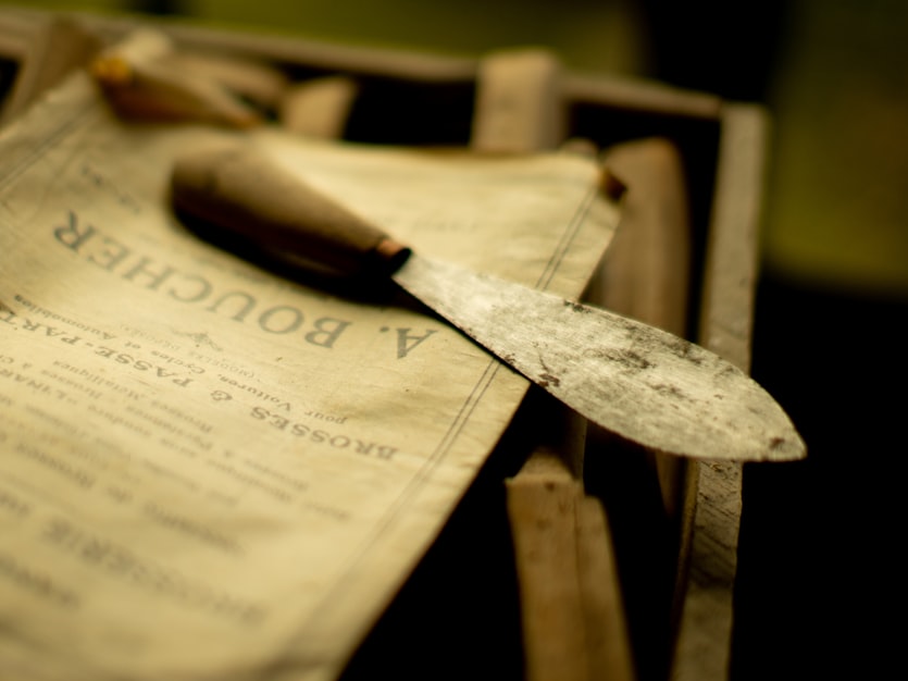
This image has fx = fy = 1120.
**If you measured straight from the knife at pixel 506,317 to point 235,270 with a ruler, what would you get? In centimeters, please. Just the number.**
9.3

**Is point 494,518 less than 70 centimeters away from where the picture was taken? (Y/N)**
Y

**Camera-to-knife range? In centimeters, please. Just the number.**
33.1

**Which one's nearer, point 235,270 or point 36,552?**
point 36,552

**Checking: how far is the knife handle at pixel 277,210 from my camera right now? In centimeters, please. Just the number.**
35.2

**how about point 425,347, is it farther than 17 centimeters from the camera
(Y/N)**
Y

